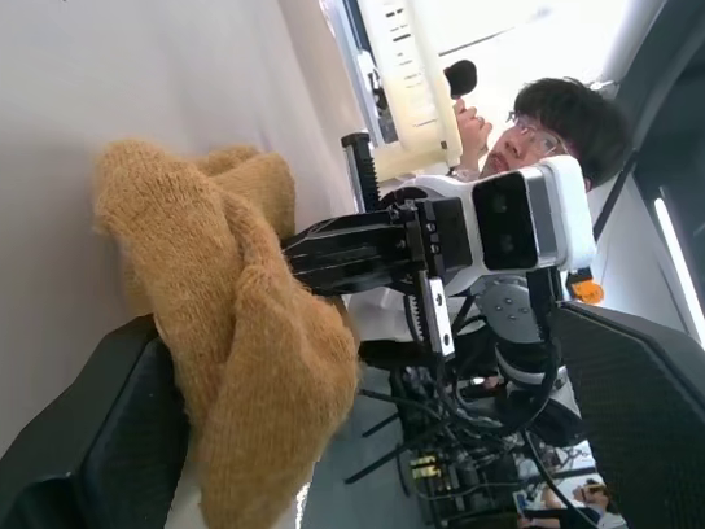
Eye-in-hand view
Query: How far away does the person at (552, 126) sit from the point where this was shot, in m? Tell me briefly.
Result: Approximately 0.886 meters.
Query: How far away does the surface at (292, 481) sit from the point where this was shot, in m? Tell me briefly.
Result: Approximately 0.083 meters.
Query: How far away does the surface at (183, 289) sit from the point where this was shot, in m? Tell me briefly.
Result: Approximately 0.081 meters.
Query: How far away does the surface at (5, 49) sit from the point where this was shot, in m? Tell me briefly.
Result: Approximately 0.105 meters.
